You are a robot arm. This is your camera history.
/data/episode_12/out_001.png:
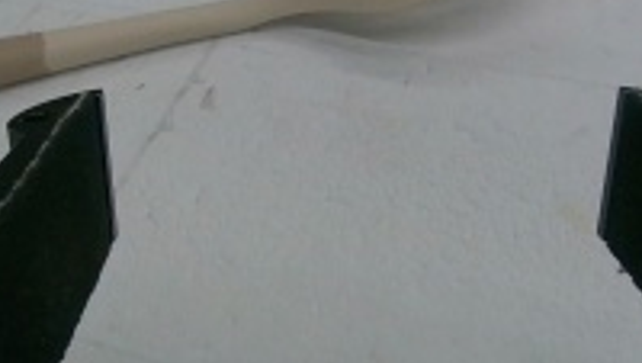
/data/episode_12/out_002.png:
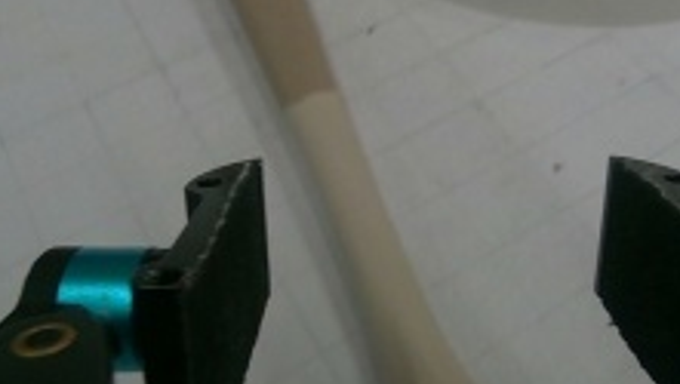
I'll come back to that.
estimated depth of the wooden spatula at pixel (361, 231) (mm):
166
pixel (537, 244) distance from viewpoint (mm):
163
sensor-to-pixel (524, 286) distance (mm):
158
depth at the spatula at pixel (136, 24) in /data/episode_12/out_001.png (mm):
240
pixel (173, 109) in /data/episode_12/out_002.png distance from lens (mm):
189
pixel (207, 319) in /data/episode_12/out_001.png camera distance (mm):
174
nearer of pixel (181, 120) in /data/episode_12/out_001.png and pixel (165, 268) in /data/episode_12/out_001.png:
pixel (165, 268) in /data/episode_12/out_001.png
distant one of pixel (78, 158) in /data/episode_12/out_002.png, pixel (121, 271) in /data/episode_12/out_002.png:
pixel (78, 158) in /data/episode_12/out_002.png
